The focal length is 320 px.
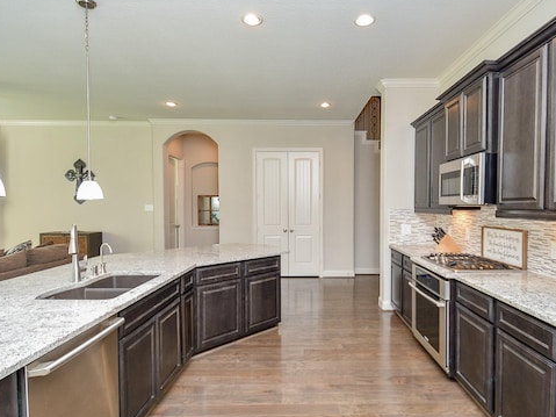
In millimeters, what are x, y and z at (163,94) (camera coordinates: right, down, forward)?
(-1581, -1584, 4697)

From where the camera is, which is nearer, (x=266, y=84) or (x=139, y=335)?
(x=139, y=335)

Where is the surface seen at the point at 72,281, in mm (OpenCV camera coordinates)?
(-1350, 486, 2267)

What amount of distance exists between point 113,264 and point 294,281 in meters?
3.39

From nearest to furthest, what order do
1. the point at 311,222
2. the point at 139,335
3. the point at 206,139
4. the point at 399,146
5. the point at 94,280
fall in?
1. the point at 139,335
2. the point at 94,280
3. the point at 399,146
4. the point at 311,222
5. the point at 206,139

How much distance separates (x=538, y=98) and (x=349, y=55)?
6.25 ft

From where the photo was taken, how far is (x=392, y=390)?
233 cm

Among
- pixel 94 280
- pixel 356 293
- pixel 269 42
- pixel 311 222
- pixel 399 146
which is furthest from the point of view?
pixel 311 222

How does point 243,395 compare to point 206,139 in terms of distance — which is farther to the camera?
point 206,139

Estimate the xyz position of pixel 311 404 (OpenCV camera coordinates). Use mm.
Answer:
(239, 1359, 2219)

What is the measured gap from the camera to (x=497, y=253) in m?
2.66

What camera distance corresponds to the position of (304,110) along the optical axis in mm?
5326

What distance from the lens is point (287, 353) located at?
299cm

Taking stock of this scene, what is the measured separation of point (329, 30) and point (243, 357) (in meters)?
2.99

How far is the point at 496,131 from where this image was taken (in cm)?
223

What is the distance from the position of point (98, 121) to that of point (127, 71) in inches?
112

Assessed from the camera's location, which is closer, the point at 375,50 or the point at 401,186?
the point at 375,50

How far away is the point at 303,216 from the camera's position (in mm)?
5994

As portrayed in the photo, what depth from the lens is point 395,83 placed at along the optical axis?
156 inches

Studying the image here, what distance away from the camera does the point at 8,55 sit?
355 centimetres

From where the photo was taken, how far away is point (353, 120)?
5804mm

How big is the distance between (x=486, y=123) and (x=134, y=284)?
288 centimetres

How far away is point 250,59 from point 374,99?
2.77 meters
